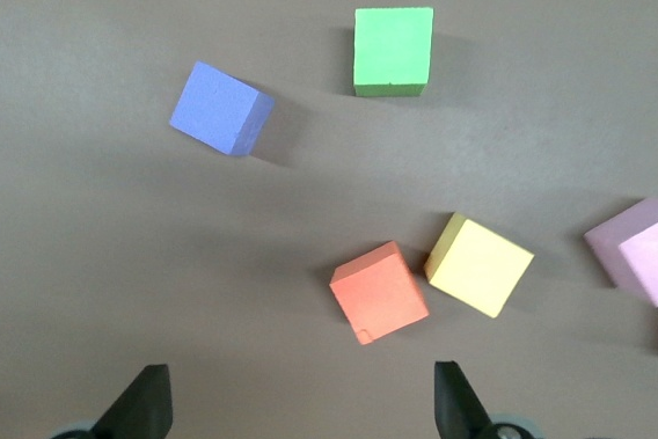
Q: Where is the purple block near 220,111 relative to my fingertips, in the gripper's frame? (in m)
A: 0.079 m left, then 0.112 m up, then 0.220 m forward
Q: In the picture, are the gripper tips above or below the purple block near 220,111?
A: below
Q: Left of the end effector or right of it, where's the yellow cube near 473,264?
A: right
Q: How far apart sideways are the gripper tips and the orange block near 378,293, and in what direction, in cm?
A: 5.0 cm right
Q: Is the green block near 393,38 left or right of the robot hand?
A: right
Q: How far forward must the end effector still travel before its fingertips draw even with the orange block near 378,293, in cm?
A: 20.5 cm
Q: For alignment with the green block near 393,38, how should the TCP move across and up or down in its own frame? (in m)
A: 0.060 m right, then 0.167 m up
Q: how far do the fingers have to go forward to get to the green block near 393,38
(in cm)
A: 20.4 cm
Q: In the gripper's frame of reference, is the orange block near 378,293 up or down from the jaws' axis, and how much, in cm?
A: 3.7 cm down
